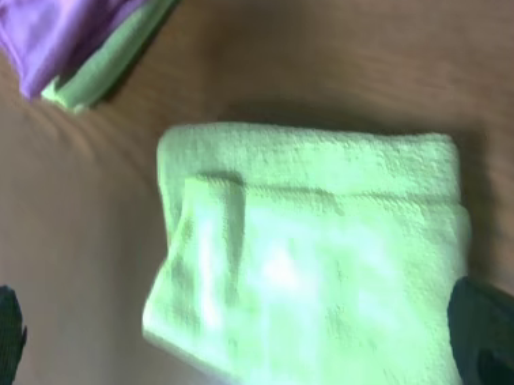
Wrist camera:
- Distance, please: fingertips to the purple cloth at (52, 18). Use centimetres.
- 33.8 cm
